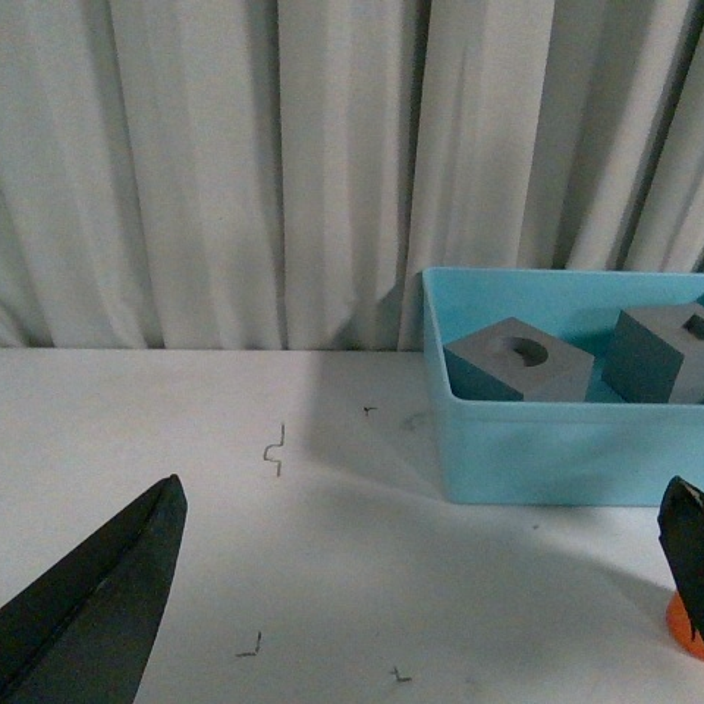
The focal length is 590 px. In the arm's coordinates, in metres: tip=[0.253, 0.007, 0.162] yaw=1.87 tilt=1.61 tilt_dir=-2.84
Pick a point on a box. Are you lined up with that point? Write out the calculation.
Box: at (593, 455)
Going straight down, the gripper lands: below the image
Error right in the image ≈ 0.169 m
Error up in the image ≈ 0.262 m
Image right, in the arm's axes = (cos(yaw), sin(yaw)) = (cos(1.87), sin(1.87)) = (-0.295, 0.956)
Image up, in the arm's axes = (-sin(yaw), cos(yaw)) = (-0.956, -0.295)
Move = error right × image right + error up × image up = 0.169 × (-0.295, 0.956) + 0.262 × (-0.956, -0.295) = (-0.300, 0.084) m
New position = tip + move = (0.253, 0.007) + (-0.300, 0.084) = (-0.047, 0.091) m
Distance to move = √((-0.300)² + 0.084²) = 0.312 m
Lined up (within 0.02 m)? 0.312 ≥ 0.02, so no
